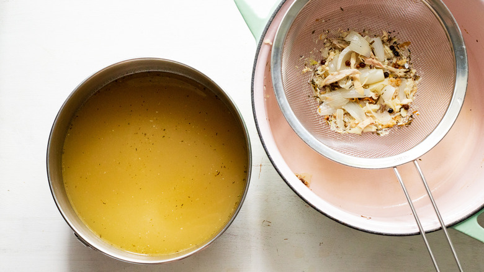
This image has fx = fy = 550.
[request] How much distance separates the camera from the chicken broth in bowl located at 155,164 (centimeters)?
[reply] about 57.0 cm
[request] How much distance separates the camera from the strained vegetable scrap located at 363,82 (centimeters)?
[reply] about 56.2 cm
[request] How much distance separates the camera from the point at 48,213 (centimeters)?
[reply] about 60.6 cm
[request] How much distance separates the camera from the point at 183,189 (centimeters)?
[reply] about 56.7 cm
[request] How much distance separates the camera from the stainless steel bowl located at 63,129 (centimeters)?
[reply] about 56.1 cm
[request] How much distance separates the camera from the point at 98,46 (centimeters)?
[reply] about 61.2 cm
